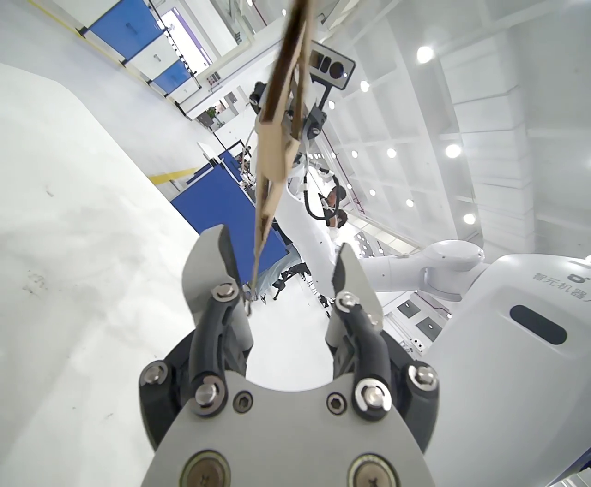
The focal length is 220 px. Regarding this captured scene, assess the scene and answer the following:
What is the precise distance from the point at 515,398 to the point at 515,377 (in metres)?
0.03

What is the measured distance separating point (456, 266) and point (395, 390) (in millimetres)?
498

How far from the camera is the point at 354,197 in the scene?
23.629ft

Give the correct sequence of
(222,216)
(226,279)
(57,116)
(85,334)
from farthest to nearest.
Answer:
(222,216) > (57,116) > (85,334) > (226,279)

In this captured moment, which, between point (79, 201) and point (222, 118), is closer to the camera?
point (79, 201)

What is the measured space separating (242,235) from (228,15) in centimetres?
711.5

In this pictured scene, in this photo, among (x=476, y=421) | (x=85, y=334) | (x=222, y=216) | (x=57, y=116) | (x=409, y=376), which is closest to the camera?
(x=409, y=376)

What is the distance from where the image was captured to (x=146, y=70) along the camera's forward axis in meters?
4.13

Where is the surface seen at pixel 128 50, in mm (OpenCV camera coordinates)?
(-2743, -3417, 3461)

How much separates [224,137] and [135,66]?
8.963ft

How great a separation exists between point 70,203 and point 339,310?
37.3 centimetres

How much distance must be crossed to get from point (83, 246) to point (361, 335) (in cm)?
33.2

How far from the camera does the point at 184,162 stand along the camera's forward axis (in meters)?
3.64

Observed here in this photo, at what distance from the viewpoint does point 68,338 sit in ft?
0.61

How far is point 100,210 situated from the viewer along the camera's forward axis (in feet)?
1.05

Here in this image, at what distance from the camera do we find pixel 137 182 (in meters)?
0.47

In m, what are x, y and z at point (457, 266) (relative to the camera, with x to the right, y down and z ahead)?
(0.355, 0.036, 0.450)

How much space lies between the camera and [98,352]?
0.663 ft

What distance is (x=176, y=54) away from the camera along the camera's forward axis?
166.36 inches

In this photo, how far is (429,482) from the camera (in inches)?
1.73

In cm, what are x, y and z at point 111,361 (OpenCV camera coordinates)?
(-17.5, 11.1, 20.8)

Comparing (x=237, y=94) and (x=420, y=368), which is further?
(x=237, y=94)

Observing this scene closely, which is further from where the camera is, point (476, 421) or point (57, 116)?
point (57, 116)
